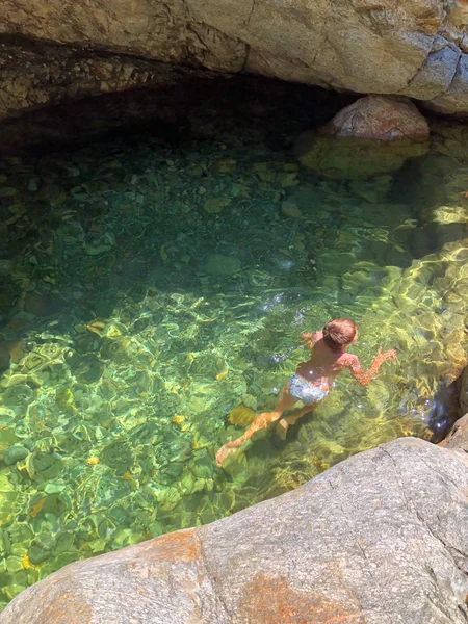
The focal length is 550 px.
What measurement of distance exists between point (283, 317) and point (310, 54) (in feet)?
12.4

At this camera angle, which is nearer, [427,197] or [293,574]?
[293,574]

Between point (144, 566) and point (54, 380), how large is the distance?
8.33ft

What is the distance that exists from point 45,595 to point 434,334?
4.24m

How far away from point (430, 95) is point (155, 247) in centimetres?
436

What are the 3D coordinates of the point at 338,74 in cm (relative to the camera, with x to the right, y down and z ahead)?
(141, -320, 741)

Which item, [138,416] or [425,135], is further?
[425,135]

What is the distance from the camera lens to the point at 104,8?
23.5 ft

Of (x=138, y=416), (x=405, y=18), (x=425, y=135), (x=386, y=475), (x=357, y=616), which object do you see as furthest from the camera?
(x=425, y=135)

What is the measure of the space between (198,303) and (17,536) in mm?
2753

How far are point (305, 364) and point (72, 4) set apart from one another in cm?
559

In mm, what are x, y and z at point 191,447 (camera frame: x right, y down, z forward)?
(-362, 1165, 4727)

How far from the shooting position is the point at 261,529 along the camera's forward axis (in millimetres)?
3137

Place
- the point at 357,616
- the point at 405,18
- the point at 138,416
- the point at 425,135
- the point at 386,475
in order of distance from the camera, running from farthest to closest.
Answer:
the point at 425,135
the point at 405,18
the point at 138,416
the point at 386,475
the point at 357,616

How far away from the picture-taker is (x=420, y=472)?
3.20 metres

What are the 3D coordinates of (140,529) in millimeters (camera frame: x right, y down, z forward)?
(-715, 1675, 4230)

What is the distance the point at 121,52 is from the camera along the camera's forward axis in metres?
8.09

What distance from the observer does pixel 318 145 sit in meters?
8.04

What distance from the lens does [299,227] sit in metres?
6.75

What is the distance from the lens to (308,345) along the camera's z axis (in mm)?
5480

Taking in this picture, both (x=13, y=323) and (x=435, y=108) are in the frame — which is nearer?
(x=13, y=323)

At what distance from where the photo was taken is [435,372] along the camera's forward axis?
5305 millimetres

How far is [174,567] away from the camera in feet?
9.82
